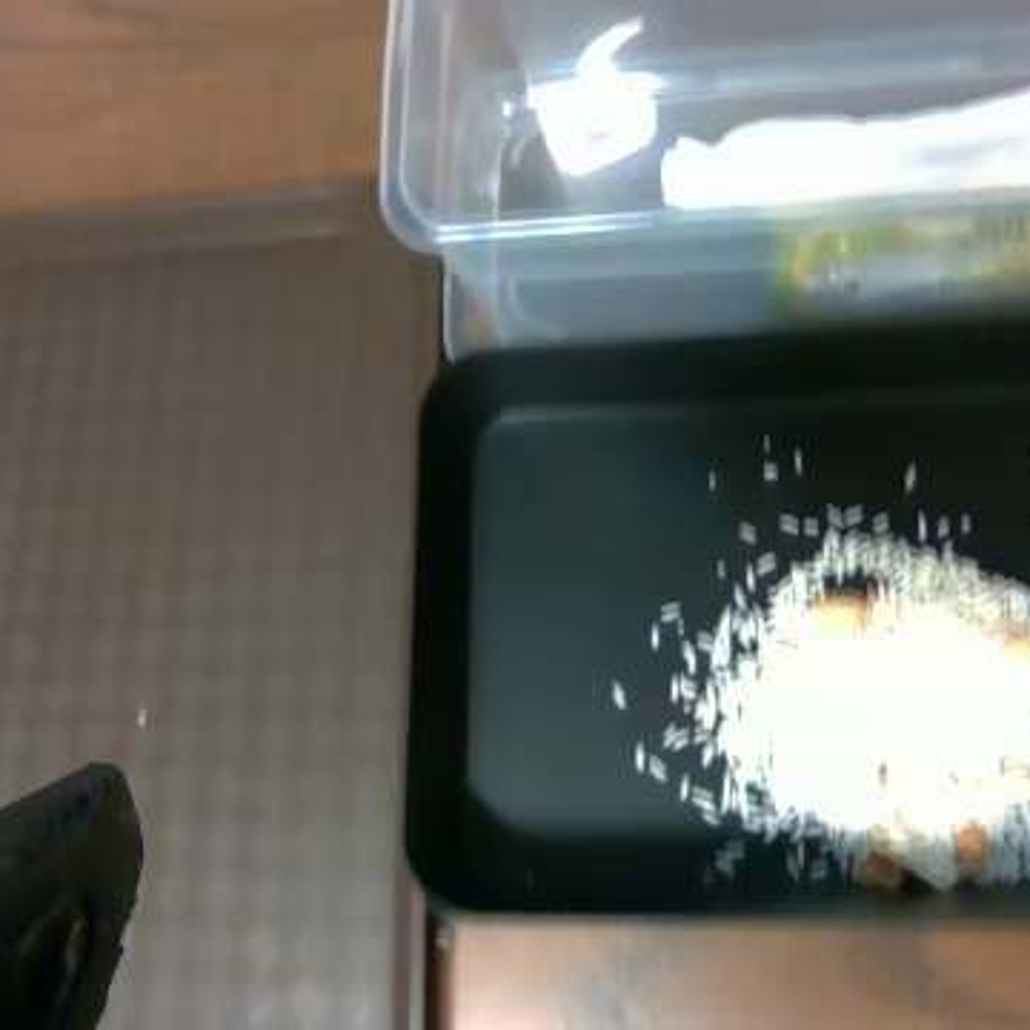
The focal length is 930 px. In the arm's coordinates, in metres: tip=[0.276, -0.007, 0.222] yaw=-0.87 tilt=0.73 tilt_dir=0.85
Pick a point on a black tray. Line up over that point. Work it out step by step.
Black tray: at (576, 439)
Going straight down, the gripper lands at: (678, 810)
Offset right in the image ≈ -0.035 m
Offset up in the image ≈ 0.133 m
Image right, in the arm's axes = (cos(yaw), sin(yaw)) = (cos(-0.87), sin(-0.87)) = (0.645, -0.764)
Image up, in the arm's axes = (-sin(yaw), cos(yaw)) = (0.764, 0.645)
Move = offset right × image right + offset up × image up = -0.035 × (0.645, -0.764) + 0.133 × (0.764, 0.645) = (0.079, 0.113) m
New position = tip + move = (0.276, -0.007) + (0.079, 0.113) = (0.355, 0.106) m
Distance to move = √(0.079² + 0.113²) = 0.138 m
Lined up before moving (within 0.02 m)? 0.138 ≥ 0.02, so no
